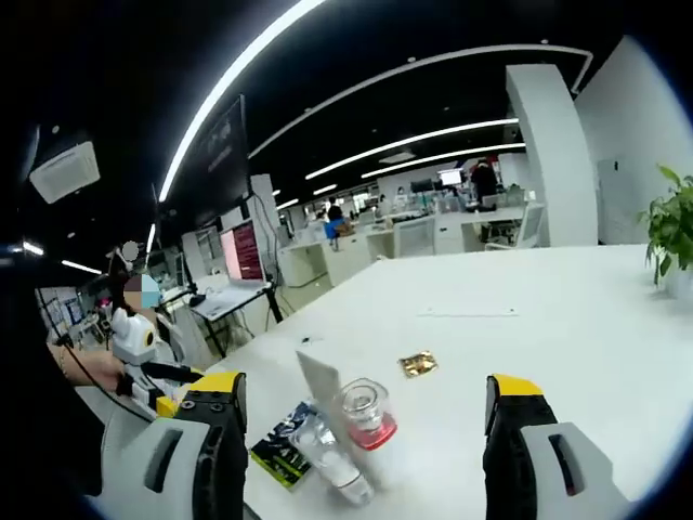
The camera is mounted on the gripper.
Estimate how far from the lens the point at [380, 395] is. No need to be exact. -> The point at [380, 395] sits about 6 inches away.
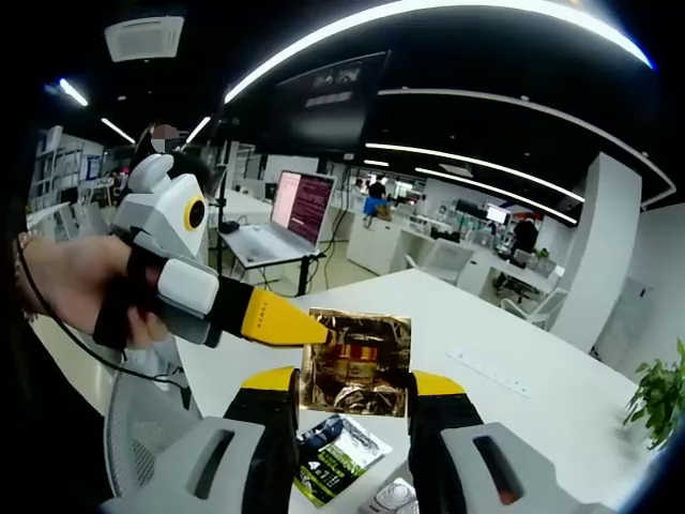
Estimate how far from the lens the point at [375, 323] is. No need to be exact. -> The point at [375, 323] sits about 5 inches away.
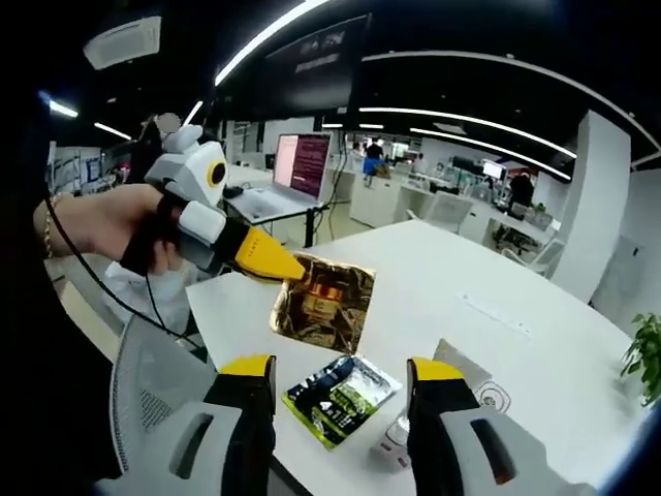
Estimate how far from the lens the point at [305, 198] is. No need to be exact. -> The point at [305, 198] sits about 29 inches away.
